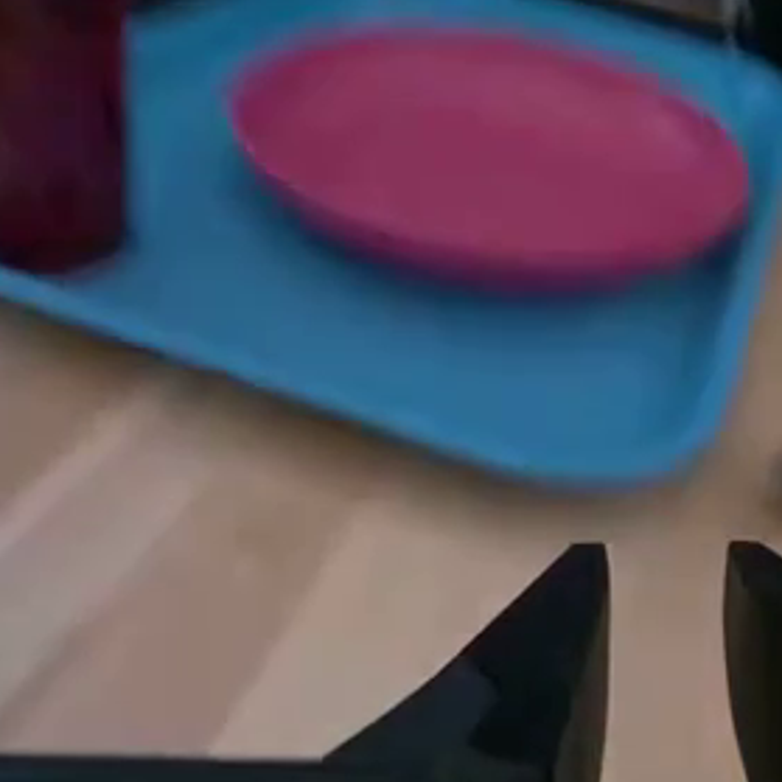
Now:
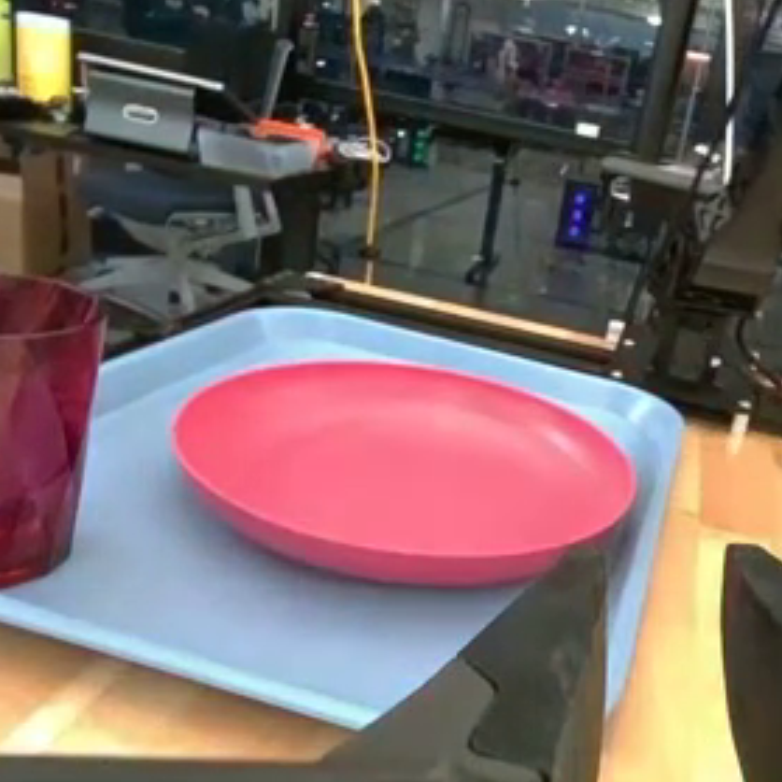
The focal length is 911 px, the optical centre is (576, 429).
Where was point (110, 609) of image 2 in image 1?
[176, 305]
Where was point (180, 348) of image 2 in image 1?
[235, 5]
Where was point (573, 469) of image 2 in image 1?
[675, 165]
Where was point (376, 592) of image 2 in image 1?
[456, 296]
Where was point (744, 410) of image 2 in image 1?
out of view
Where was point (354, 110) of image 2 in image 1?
out of view
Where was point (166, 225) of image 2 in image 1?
out of view
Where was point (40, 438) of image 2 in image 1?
[75, 111]
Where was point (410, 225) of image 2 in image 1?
out of view
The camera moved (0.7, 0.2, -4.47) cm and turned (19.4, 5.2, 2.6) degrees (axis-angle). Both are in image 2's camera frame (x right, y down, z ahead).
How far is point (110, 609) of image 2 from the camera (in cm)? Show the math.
In image 1: (176, 305)
Lens distortion: small
With the camera's turn undone = (176, 305) rotated by (-19.4, -5.2, -2.6) degrees = (67, 640)
Disparity in x = 67 - 110 = -43 px
Pixels from centre = 67 - 576 = -509 px
Depth = (focal length * move right - pixels from centre * move ahead) / disparity = (911 * 0.7 - (-509) * (-4.47)) / (-43) = (637.7 - 2275.23) / (-43) = -1637.53 / (-43) = 38.1 cm
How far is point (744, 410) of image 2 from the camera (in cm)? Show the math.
In image 1: out of view, so can't triangulate
Estimated depth ≈ 78.4 cm
